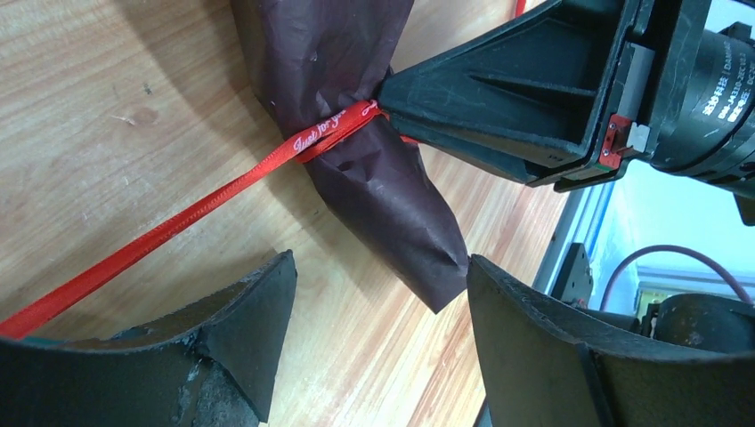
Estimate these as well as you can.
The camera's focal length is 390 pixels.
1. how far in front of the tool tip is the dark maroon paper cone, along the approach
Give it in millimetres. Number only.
34
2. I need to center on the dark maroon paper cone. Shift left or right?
left
